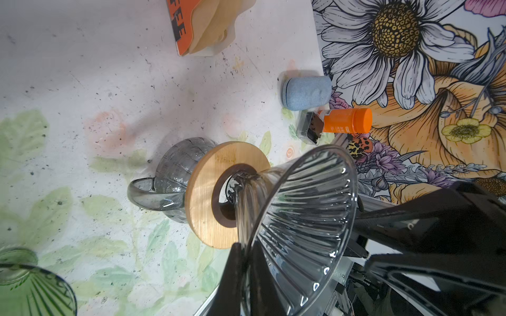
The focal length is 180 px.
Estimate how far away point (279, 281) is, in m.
0.134
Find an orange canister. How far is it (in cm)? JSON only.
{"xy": [348, 121], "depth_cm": 39.0}
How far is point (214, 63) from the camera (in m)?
0.263
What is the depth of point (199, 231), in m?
0.154
